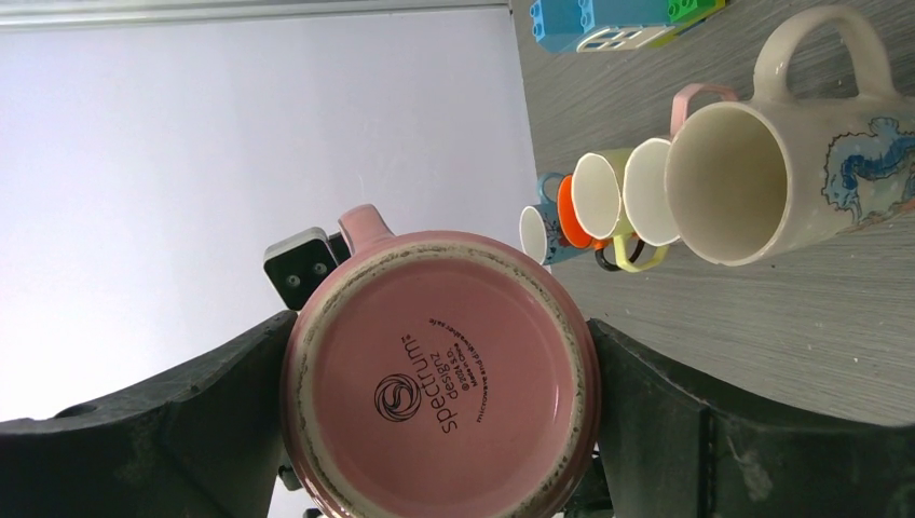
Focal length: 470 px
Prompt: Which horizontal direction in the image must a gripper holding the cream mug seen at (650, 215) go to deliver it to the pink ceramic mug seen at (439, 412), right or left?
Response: left

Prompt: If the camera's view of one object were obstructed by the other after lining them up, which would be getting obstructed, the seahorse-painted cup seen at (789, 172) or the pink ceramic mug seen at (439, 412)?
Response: the seahorse-painted cup

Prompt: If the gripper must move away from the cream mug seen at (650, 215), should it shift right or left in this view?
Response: left

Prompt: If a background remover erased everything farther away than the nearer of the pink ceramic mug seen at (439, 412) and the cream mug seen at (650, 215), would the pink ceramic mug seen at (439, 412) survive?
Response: yes

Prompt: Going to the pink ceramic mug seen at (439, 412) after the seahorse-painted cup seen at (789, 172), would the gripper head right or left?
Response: left

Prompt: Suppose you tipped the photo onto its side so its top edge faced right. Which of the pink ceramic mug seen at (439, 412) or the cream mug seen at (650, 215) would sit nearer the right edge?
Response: the cream mug

